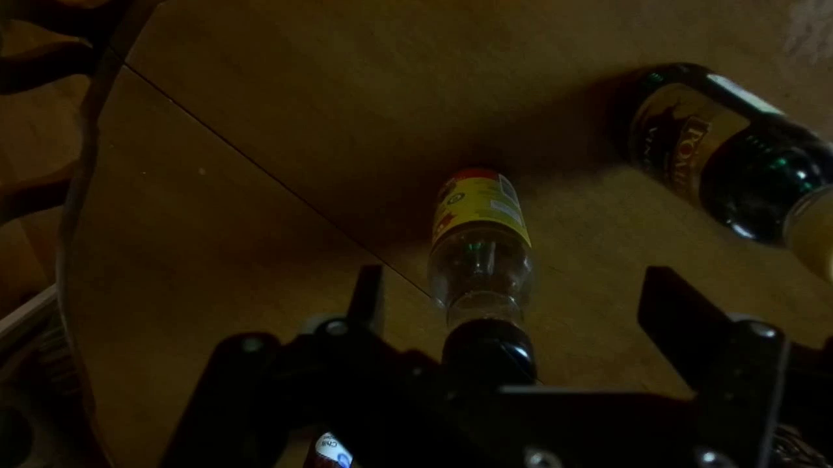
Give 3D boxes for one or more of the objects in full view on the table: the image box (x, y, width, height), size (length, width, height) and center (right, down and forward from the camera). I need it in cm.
- clear plastic bottle: [429, 168, 106, 216]; [5.7, 3.2, 20.2]; [3.7, 0.5, 28.4] cm

